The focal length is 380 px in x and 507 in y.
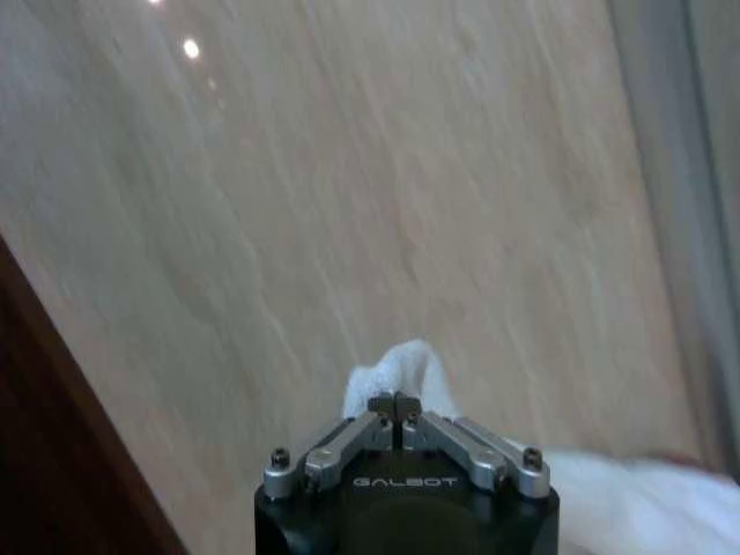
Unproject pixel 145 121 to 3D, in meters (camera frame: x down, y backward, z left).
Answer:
(-0.087, -0.261, 0.165)

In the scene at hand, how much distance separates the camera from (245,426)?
30.7 cm

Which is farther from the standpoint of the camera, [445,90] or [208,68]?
[445,90]

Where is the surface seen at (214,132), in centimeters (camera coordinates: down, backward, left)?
(-8.5, -27.2, 12.0)

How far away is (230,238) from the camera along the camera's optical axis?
0.285 metres

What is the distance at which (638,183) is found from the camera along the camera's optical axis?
1.194 feet

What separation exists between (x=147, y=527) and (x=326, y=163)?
0.272m

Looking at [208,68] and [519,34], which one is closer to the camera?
[208,68]

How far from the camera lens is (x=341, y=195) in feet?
0.987

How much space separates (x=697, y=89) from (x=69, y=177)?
0.498 metres

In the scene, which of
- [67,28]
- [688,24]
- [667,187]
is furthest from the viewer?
[667,187]

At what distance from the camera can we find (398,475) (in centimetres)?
12.5

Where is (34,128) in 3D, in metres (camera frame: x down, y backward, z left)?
(-0.079, -0.245, 0.231)

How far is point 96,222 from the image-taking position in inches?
10.30

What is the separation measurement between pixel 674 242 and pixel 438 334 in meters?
0.253

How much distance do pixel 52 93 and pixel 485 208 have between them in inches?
13.07

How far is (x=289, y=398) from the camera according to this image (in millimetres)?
313

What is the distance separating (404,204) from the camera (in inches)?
12.36

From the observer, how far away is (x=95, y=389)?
0.277 metres

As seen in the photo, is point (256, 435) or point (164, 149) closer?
point (164, 149)

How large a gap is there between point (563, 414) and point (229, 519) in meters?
0.331

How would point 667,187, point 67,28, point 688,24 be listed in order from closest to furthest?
point 67,28
point 688,24
point 667,187

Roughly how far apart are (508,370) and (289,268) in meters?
0.220
